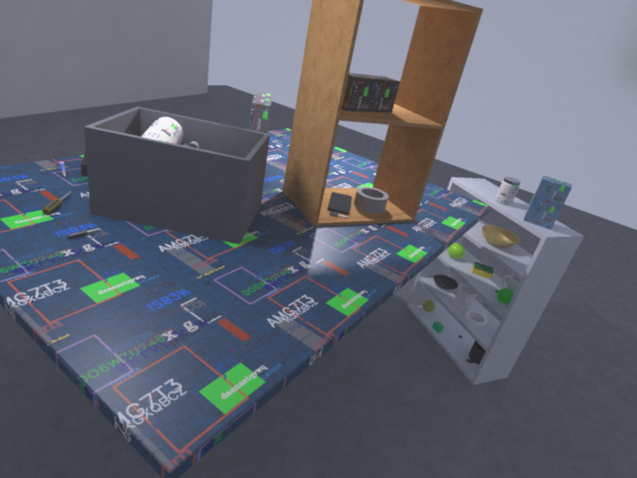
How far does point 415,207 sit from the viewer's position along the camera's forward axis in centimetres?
137.3

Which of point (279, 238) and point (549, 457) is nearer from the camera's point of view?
point (279, 238)

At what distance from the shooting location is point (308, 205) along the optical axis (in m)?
1.25

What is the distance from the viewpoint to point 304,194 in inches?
50.02

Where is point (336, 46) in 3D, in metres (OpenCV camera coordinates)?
(0.045, -0.483, 1.059)

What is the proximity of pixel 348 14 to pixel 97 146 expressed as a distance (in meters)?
0.66

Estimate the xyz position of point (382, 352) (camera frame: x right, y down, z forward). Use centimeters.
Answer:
(29.9, 52.9, 196.6)

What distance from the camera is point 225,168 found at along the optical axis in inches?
38.20

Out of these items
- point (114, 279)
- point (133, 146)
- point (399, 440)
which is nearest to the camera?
point (114, 279)

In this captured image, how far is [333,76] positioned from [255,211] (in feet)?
1.39

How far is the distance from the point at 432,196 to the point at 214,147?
34.46 inches

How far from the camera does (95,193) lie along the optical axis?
1027 mm

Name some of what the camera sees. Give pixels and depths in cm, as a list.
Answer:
- box (369, 93): 118.5 cm
- screwdriver (54, 205): 102.5 cm
- phone (339, 203): 136.5 cm

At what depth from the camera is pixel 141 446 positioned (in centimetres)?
56.5

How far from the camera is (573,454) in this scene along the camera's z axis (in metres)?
1.65

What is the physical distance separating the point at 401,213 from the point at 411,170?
142 mm

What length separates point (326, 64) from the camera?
1.11m
